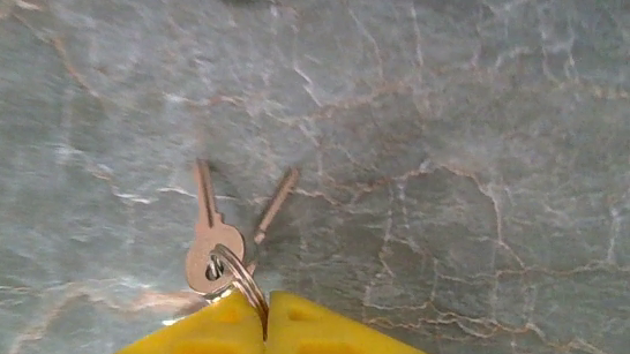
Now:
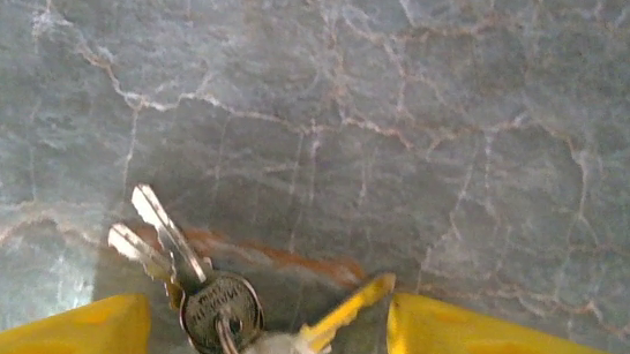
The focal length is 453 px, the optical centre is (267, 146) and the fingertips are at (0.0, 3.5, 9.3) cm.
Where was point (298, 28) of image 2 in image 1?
[232, 125]
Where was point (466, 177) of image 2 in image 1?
[388, 221]
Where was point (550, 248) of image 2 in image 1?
[478, 275]
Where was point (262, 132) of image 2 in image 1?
[219, 208]
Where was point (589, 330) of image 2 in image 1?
[533, 348]
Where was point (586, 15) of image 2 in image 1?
[465, 67]
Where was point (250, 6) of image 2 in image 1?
[196, 116]
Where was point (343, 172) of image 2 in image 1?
[284, 232]
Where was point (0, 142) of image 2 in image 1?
[48, 242]
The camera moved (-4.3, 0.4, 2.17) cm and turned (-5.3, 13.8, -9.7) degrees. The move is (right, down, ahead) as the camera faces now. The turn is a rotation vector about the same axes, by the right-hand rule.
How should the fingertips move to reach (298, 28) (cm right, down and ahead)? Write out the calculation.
Same point in image 1: (232, 125)
Lens distortion: small
Corrected for the turn = (232, 125) rotated by (5.3, -13.8, 9.7) degrees = (126, 65)
Disparity in x = 126 - 298 = -172 px
Pixels from centre = 126 - 267 = -141 px
Depth = (focal length · move right - pixels from centre · move ahead) / disparity = (453 · (-4.3) - (-141) · 2.17) / (-172) = (-1947.9 - (-305.97)) / (-172) = -1641.93 / (-172) = 9.5 cm
Right of the camera = (x - centre x) · depth / focal length = (298 - 267) · 9.5 / 453 = 0.7 cm
Down from the camera = (y - centre y) · depth / focal length = (28 - 146) · 9.5 / 453 = -2.5 cm
From the fingertips = (right, down, depth) - fingertips = (0.7, -2.5, 9.5) - (0.0, 3.5, 9.3) = (0.7, -6.0, 0.2) cm
Between the fingers? no
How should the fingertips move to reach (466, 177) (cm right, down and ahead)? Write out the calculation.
Same point in image 1: (388, 221)
Lens distortion: small
Corrected for the turn = (388, 221) rotated by (5.3, -13.8, 9.7) degrees = (266, 186)
Disparity in x = 266 - 466 = -200 px
Pixels from centre = 266 - 267 = -1 px
Depth = (focal length · move right - pixels from centre · move ahead) / disparity = (453 · (-4.3) - (-1) · 2.17) / (-200) = (-1947.9 - (-2.17)) / (-200) = -1945.73 / (-200) = 9.7 cm
Right of the camera = (x - centre x) · depth / focal length = (466 - 267) · 9.7 / 453 = 4.3 cm
Down from the camera = (y - centre y) · depth / focal length = (177 - 146) · 9.7 / 453 = 0.7 cm
From the fingertips = (right, down, depth) - fingertips = (4.3, 0.7, 9.7) - (0.0, 3.5, 9.3) = (4.3, -2.8, 0.4) cm
Between the fingers? no
